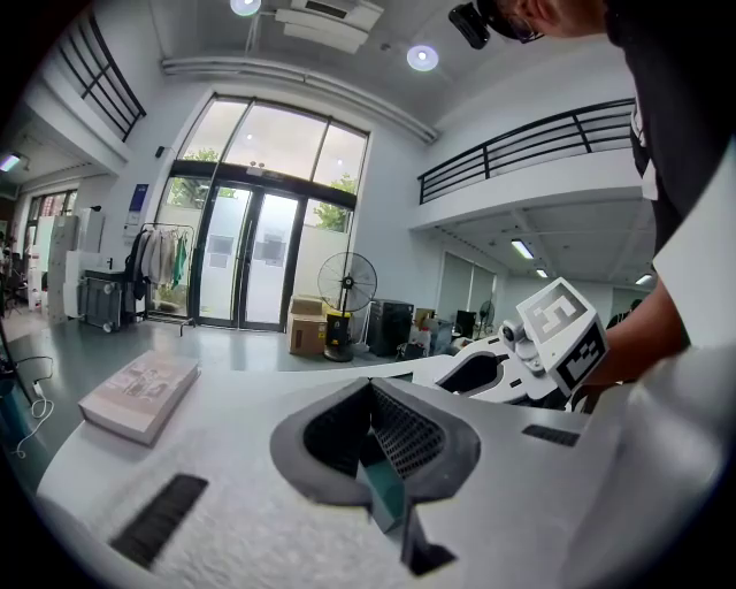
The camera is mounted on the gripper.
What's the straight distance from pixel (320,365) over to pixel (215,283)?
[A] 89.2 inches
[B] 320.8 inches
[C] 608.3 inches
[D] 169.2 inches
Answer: A
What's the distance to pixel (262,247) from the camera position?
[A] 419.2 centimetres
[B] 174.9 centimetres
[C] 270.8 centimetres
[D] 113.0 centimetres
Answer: C
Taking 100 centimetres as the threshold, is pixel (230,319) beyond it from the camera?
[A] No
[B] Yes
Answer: B
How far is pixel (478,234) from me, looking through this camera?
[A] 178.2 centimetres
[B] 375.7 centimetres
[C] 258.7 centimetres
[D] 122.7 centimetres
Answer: B
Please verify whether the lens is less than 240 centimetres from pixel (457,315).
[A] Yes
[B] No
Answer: B
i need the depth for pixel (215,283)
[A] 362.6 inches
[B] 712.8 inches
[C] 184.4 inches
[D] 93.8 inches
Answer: D
